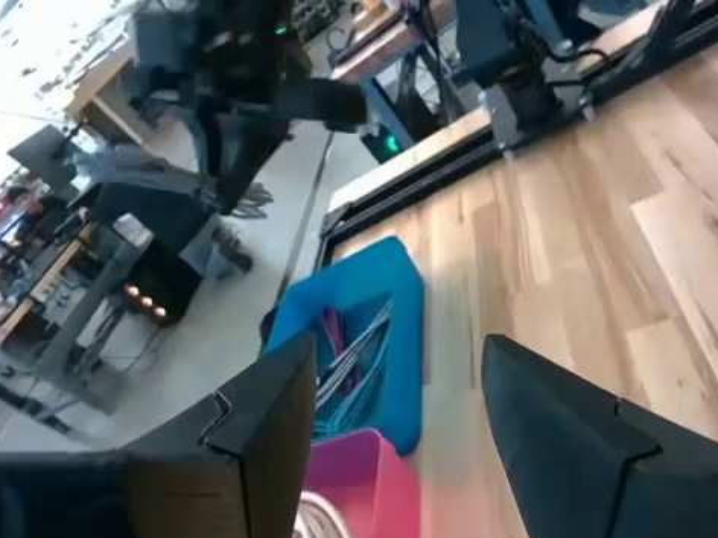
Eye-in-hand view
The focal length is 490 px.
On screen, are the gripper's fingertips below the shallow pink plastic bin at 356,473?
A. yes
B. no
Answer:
B.
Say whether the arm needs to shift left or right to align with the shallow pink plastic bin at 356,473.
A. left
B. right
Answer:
A.
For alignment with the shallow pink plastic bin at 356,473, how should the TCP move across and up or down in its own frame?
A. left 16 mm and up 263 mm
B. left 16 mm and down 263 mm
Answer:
B.
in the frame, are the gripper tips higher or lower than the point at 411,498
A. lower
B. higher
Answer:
B.
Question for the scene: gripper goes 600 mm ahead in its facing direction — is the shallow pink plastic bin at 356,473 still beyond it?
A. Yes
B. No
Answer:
B.
